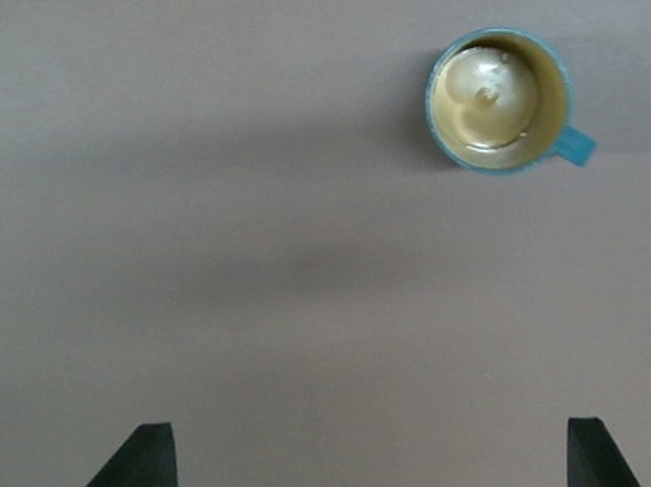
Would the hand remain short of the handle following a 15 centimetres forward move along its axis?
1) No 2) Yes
2)
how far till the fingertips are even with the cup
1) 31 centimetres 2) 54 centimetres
1)
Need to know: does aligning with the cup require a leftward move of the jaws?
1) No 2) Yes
1)
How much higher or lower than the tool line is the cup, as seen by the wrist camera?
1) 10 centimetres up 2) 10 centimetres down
1)
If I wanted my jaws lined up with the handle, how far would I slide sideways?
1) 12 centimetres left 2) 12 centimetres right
2)
